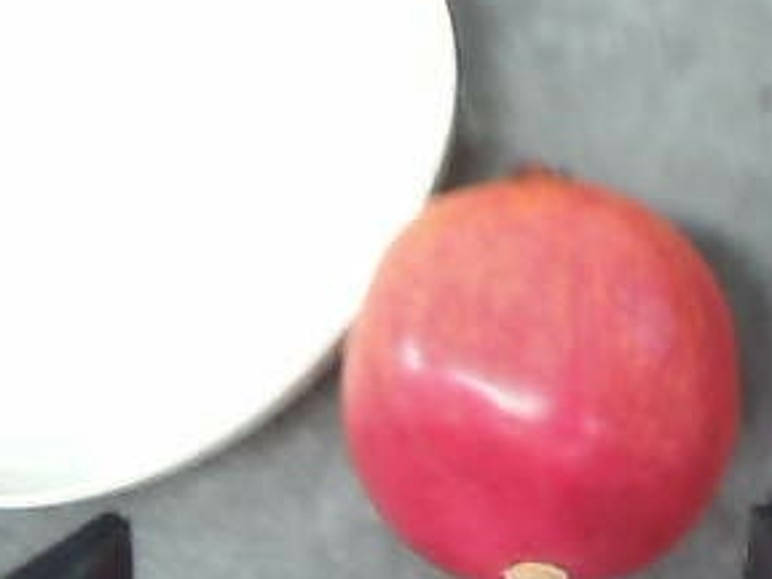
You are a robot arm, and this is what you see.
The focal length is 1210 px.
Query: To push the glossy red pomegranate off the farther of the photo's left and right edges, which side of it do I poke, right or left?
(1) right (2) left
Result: 1
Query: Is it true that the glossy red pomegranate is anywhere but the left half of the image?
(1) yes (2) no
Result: 1
